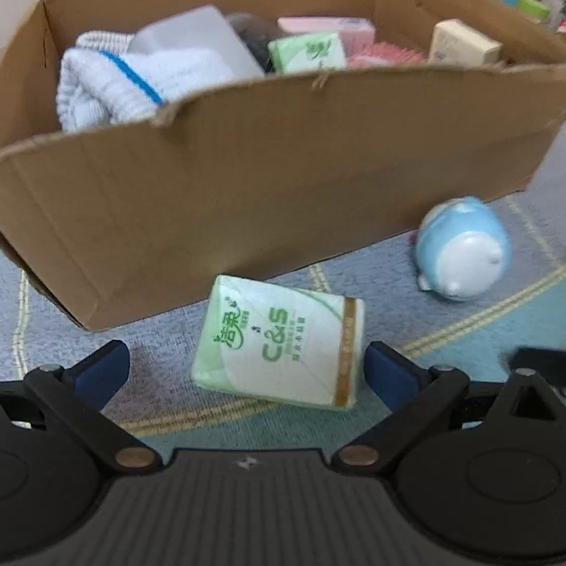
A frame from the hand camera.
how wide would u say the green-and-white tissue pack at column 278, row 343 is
6 centimetres.
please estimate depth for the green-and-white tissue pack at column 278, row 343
14 centimetres.
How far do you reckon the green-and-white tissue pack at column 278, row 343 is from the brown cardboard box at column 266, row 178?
6 centimetres.
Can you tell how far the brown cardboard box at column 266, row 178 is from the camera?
11 centimetres.
